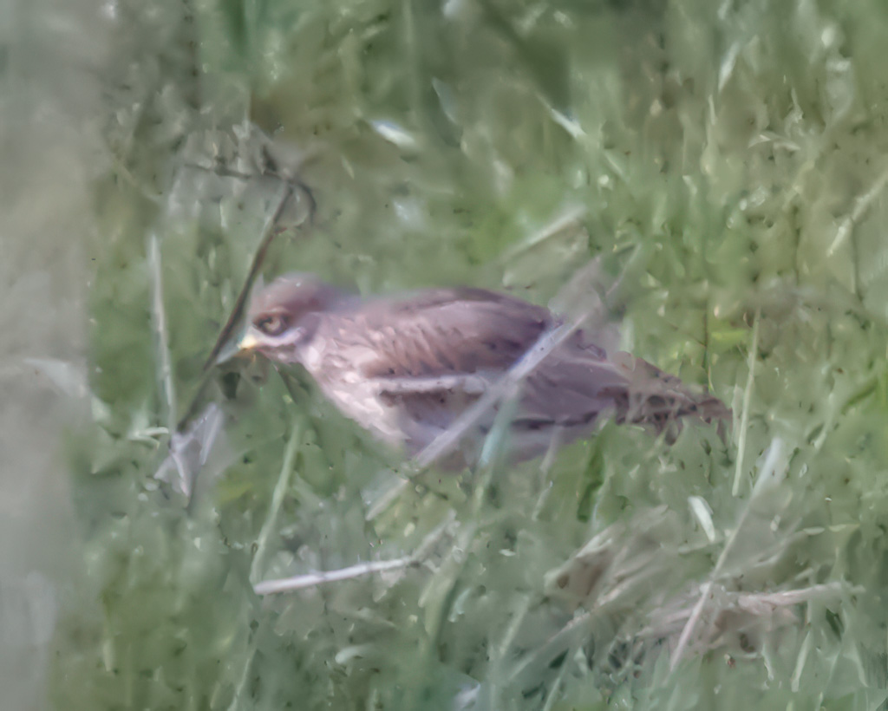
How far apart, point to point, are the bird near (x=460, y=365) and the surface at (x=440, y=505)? Roughly 6.0 inches.
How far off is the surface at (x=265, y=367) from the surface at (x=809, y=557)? Roughly 18.3 inches.
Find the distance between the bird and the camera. Roughly 39.7 inches.
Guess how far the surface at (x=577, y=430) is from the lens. Roughly 37.2 inches.
